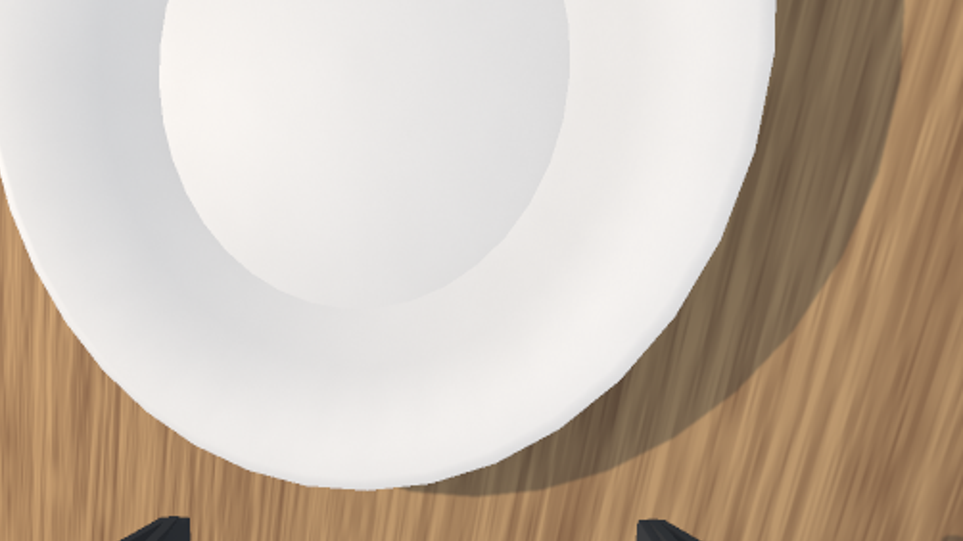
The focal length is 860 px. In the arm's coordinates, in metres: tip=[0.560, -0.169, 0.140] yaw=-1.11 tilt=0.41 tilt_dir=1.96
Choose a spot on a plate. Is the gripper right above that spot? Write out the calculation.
Plate: pixel (375, 135)
Where the gripper would land: (498, 457)
Error right in the image ≈ -0.040 m
Error up in the image ≈ 0.071 m
Image right, in the arm's axes = (cos(yaw), sin(yaw)) = (cos(-1.11), sin(-1.11)) = (0.445, -0.896)
Image up, in the arm's axes = (-sin(yaw), cos(yaw)) = (0.896, 0.445)
Move = error right · image right + error up · image up = -0.040 · (0.445, -0.896) + 0.071 · (0.896, 0.445) = (0.046, 0.067) m
Target = tip + move = (0.560, -0.169) + (0.046, 0.067) = (0.606, -0.102) m
Distance to move = √(0.046² + 0.067²) = 0.081 m
Lined up (within 0.02 m)? 0.081 ≥ 0.02, so no
